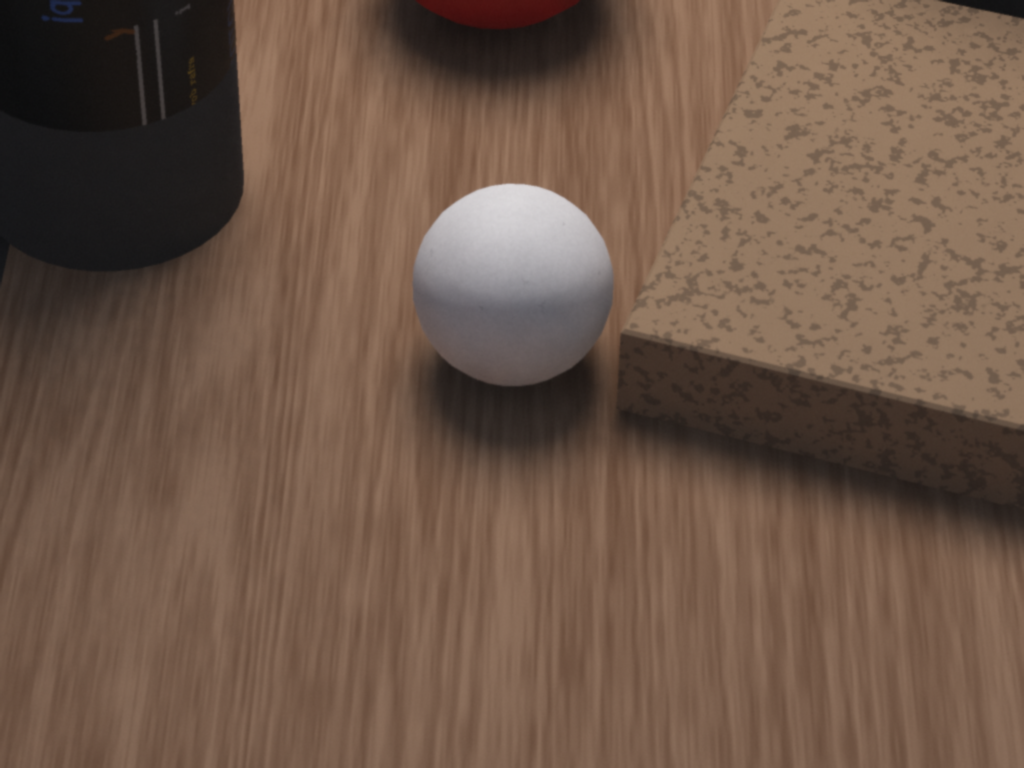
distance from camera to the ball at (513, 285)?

Depth: 62.1 cm.

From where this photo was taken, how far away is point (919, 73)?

Approximately 69.4 cm.

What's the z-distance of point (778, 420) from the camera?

Roughly 63.2 cm.

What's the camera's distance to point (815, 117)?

Point (815, 117) sits about 68.2 cm away.

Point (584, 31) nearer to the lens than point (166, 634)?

No.

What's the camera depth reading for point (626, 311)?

66.9 cm from the camera.

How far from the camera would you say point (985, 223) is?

Estimated at 65.6 cm.

